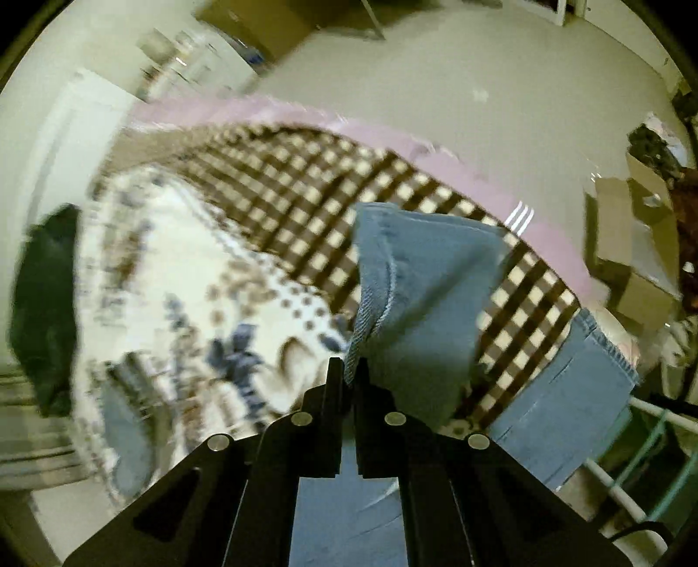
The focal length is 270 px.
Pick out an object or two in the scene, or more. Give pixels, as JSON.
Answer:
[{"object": "brown checked blanket", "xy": [306, 183]}, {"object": "cardboard box", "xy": [633, 227]}, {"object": "jeans", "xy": [419, 297]}]

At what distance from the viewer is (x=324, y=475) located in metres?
0.061
